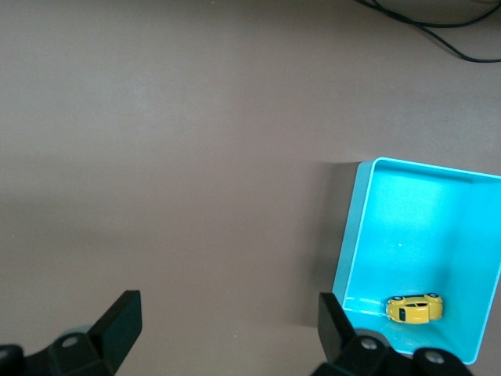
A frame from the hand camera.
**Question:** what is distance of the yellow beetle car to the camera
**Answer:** around 57.3 cm

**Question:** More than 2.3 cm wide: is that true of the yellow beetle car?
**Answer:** yes

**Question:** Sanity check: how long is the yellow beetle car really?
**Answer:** around 10.4 cm

